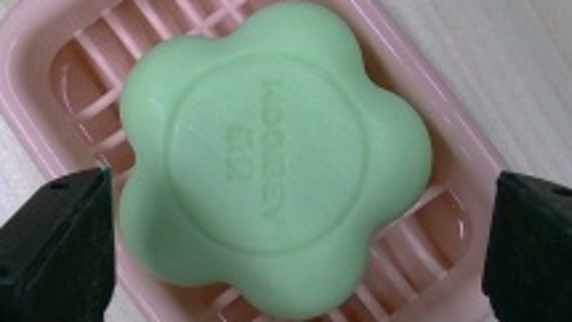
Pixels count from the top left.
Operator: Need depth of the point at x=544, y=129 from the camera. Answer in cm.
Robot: Roughly 16.6 cm.
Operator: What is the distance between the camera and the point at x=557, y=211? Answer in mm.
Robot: Roughly 83 mm.
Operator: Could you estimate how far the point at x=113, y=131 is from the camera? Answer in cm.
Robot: Roughly 14.6 cm.
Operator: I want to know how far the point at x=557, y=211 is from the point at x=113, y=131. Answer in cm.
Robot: Roughly 10.4 cm.
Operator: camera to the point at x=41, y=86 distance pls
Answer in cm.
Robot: Roughly 13.5 cm.
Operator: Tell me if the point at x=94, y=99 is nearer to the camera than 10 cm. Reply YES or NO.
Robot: NO.
